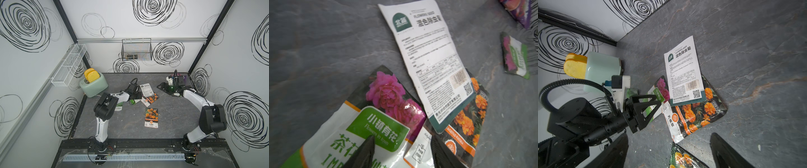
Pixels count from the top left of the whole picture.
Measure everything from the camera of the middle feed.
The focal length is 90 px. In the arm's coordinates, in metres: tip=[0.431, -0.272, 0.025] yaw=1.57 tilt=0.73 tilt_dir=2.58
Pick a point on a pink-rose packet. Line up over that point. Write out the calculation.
Pink-rose packet: at (385, 94)
Going straight down, the gripper lands at: (397, 133)
Gap right in the picture ≈ -0.014 m
Gap up in the picture ≈ 0.042 m
Picture right, in the arm's axes = (cos(yaw), sin(yaw)) = (cos(1.57), sin(1.57)) = (0.001, 1.000)
Picture up, in the arm's axes = (-sin(yaw), cos(yaw)) = (-1.000, 0.001)
Move = gap right × picture right + gap up × picture up = -0.014 × (0.001, 1.000) + 0.042 × (-1.000, 0.001) = (-0.042, -0.014) m
Target = tip + move = (0.431, -0.272) + (-0.042, -0.014) = (0.389, -0.286) m
Distance to move = √((-0.042)² + (-0.014)²) = 0.044 m
Lined up to begin with (within 0.02 m)? 0.044 ≥ 0.02, so no
